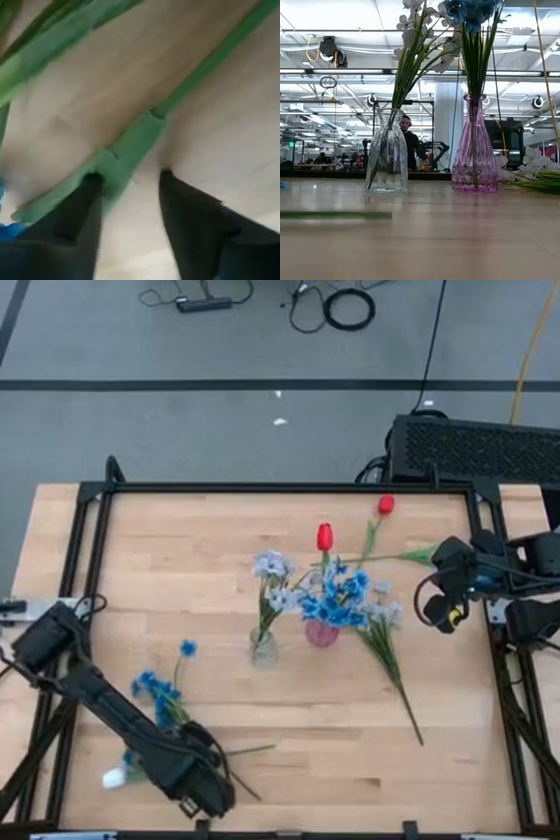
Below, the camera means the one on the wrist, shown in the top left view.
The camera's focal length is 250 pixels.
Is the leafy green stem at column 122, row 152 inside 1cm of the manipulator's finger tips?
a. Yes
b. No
b.
